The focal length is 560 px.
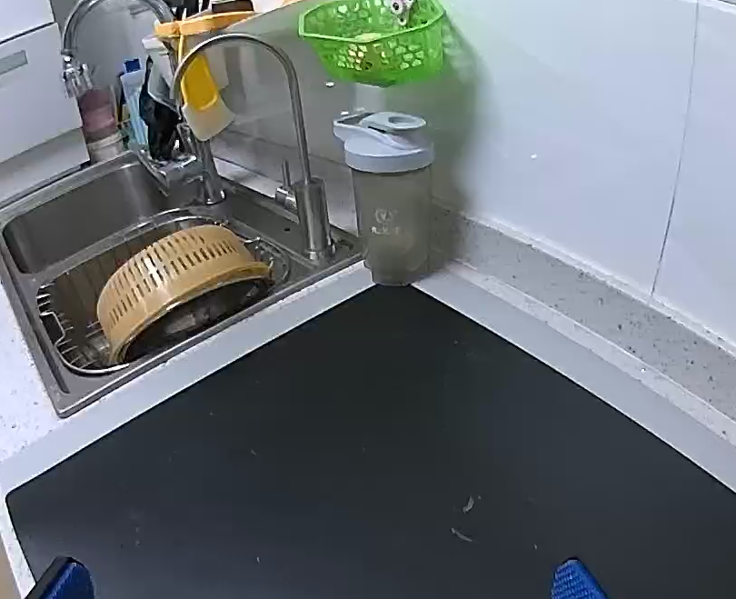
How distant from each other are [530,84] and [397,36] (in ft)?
0.41

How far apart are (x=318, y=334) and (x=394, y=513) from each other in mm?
216

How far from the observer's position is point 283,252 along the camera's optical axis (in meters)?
0.69

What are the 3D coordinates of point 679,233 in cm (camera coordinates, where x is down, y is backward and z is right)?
(-6.6, -41.1, 25.6)

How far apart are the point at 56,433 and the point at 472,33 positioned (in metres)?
0.54

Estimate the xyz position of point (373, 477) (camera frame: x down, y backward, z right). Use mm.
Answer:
(129, -392, 5)

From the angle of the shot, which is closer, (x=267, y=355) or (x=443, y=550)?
(x=443, y=550)

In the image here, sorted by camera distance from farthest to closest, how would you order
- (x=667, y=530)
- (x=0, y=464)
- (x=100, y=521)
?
1. (x=0, y=464)
2. (x=100, y=521)
3. (x=667, y=530)

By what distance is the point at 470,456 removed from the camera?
1.319ft

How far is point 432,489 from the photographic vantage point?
0.38 m

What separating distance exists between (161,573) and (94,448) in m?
0.15

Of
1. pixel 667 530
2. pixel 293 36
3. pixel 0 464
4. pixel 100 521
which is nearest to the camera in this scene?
pixel 667 530

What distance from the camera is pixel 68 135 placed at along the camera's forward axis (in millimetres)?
1035

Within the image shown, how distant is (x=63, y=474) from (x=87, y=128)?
944 millimetres

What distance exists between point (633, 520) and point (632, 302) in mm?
201

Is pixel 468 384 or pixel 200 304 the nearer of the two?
pixel 468 384

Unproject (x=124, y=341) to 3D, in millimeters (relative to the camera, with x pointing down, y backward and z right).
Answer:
(36, -523, -243)

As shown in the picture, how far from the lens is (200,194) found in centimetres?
84.2

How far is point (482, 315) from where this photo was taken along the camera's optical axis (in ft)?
1.79

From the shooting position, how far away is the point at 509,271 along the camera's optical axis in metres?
0.57

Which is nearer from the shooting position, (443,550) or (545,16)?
(443,550)

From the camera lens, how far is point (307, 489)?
0.39 m

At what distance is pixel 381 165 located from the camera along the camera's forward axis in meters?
0.52
